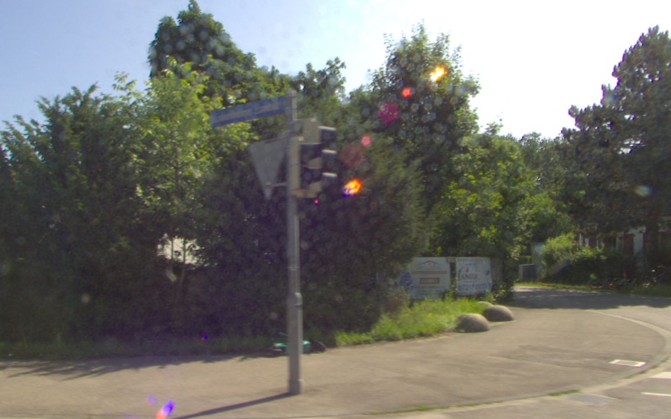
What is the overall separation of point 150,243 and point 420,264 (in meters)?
9.89

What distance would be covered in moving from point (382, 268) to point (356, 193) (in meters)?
1.88

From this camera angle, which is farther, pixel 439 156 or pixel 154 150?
pixel 439 156

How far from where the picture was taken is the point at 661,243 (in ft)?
107

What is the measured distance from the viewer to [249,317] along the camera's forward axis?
35.4 feet

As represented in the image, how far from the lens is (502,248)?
20.1m

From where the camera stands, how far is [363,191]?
11945 mm

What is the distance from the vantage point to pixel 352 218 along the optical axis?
11.9 meters

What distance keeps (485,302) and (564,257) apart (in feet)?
70.1

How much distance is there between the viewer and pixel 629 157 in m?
26.2

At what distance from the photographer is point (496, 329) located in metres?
12.7

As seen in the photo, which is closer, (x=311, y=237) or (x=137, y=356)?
(x=137, y=356)

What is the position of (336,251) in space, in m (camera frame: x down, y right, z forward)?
(0.86, -0.01, 11.91)

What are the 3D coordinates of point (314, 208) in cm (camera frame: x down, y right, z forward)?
(-3, -44, 1129)

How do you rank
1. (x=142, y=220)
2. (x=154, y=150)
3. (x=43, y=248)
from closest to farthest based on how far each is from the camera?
(x=43, y=248), (x=142, y=220), (x=154, y=150)

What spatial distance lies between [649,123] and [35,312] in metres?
25.5

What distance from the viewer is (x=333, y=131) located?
6.73 m

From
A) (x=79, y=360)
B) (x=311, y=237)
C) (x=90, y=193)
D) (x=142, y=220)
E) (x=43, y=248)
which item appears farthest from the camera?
(x=311, y=237)

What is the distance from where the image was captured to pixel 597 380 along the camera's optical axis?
7670 millimetres

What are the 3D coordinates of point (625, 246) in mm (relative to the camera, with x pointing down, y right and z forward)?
(2183, 16504, 34660)

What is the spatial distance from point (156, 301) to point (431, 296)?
1023 centimetres

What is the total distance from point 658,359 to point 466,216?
11.3 metres

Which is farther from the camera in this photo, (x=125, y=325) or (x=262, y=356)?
(x=125, y=325)
